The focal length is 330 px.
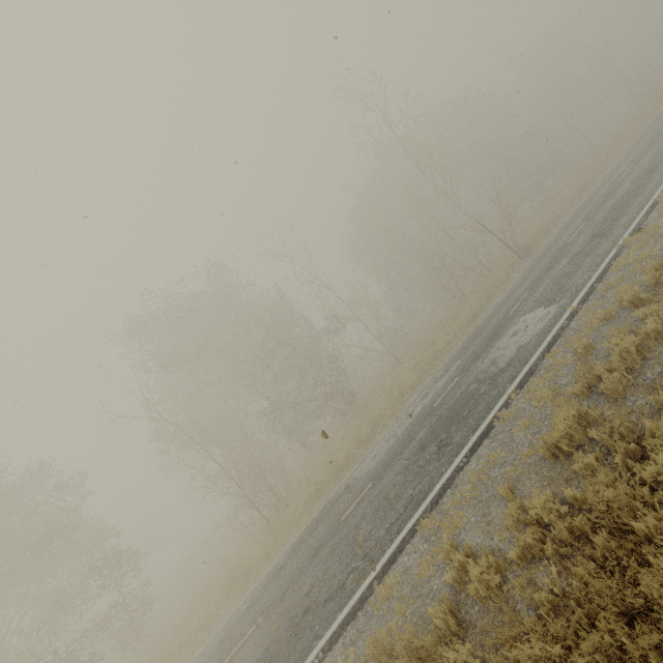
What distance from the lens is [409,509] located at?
8.05 metres

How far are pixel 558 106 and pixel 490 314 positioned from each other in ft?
101

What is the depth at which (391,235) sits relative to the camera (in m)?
26.9

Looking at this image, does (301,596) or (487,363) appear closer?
(301,596)

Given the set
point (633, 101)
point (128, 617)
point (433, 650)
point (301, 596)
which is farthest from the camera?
point (633, 101)

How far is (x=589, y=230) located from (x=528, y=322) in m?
6.08

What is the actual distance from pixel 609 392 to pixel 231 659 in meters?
11.6

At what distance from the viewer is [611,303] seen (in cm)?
840

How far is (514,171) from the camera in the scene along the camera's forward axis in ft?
112

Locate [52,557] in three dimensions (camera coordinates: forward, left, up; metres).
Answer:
(17.58, 14.80, -12.00)

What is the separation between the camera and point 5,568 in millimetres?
15703

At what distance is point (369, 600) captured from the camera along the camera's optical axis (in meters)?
6.56

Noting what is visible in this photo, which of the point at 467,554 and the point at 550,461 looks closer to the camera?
the point at 467,554

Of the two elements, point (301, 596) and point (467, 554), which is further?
point (301, 596)

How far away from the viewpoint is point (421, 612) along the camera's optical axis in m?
5.55

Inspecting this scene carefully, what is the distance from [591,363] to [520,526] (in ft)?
11.4

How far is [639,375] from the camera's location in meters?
5.79

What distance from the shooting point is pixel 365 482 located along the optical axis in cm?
1173

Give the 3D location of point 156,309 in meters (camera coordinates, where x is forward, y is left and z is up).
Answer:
(23.69, 12.47, 1.59)

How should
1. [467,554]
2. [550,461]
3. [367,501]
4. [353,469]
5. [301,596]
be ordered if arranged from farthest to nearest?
1. [353,469]
2. [367,501]
3. [301,596]
4. [550,461]
5. [467,554]
